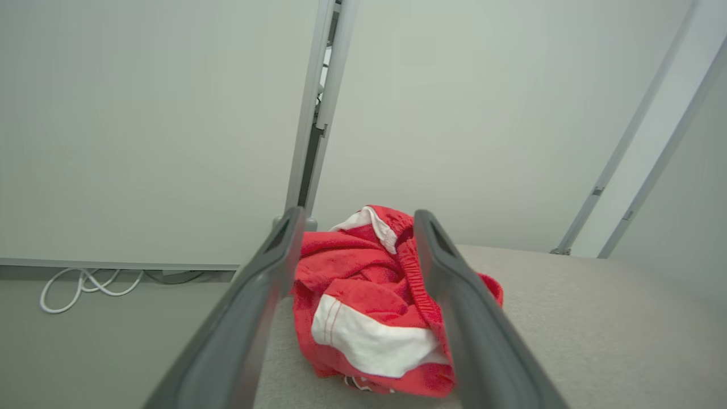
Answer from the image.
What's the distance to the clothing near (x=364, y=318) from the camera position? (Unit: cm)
19.0 cm

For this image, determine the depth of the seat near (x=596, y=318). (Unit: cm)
42.2 cm

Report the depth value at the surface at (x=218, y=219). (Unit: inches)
27.3 in

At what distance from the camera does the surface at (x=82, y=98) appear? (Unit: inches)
19.9 in

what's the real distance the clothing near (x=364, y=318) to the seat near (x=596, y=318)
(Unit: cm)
44.8 cm

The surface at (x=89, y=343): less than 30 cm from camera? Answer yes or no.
no

